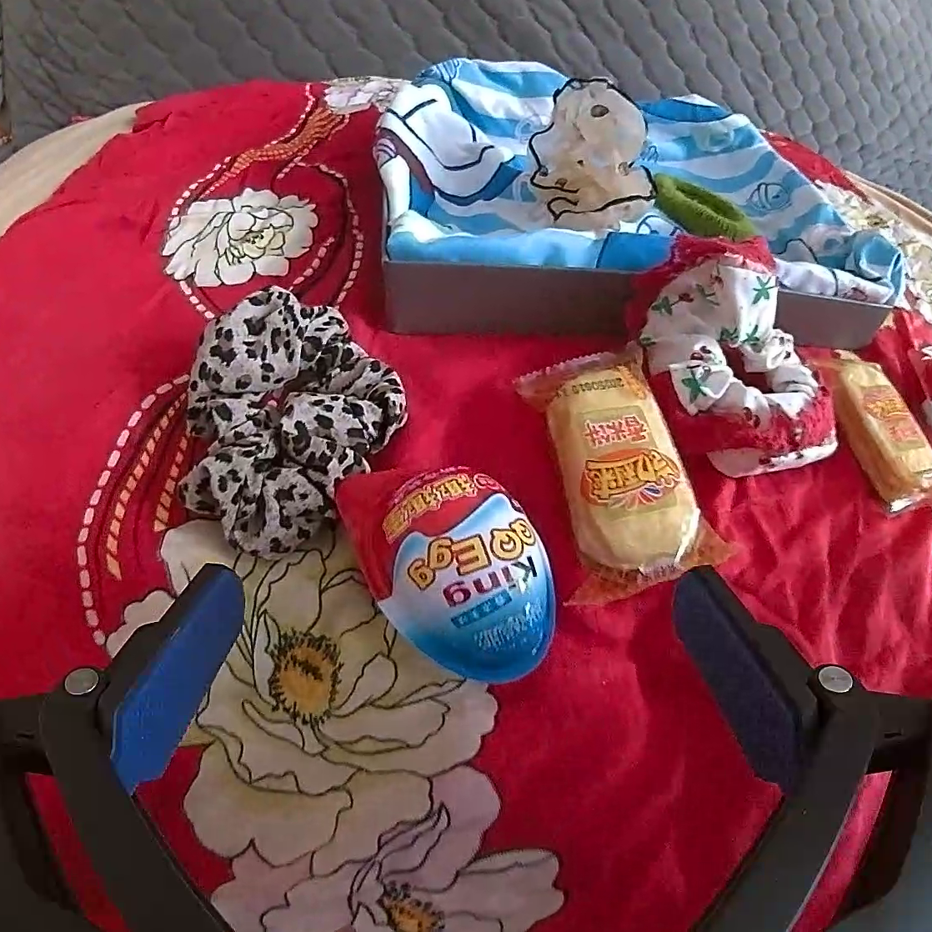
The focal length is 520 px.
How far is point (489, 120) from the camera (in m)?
0.333
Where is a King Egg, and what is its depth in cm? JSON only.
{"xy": [472, 583], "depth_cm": 12.4}
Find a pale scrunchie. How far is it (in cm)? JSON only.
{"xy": [593, 149], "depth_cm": 22.6}
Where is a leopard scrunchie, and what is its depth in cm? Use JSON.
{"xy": [288, 416], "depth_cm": 16.2}
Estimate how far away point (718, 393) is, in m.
0.178
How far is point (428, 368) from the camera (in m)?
0.216
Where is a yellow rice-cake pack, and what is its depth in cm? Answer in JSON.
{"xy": [626, 483], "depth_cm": 16.0}
